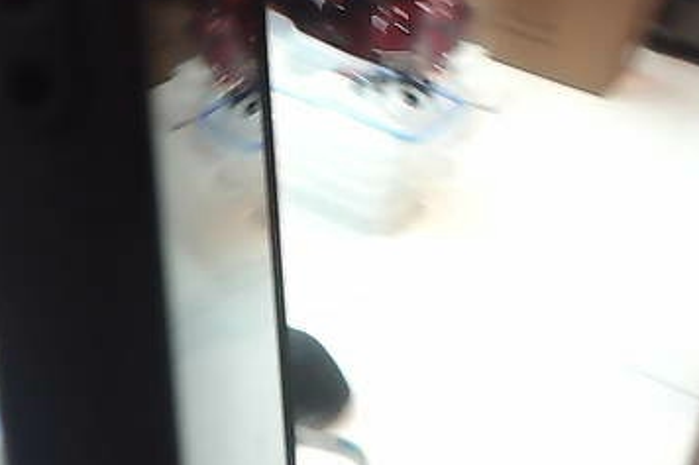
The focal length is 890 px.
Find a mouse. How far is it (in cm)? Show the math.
Location: (317, 383)
Edge pixels: (317, 341), (321, 427)
Apparent size = √((321 − 317)² + (427 − 341)²) = 86 px
Actual size ≈ 6.5 cm
Depth = focal length × actual size ÷ apparent size = 890 × 6.5 ÷ 86 = 67.3 cm
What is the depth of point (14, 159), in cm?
6.7
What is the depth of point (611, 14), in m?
1.22
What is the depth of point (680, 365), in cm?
76.2
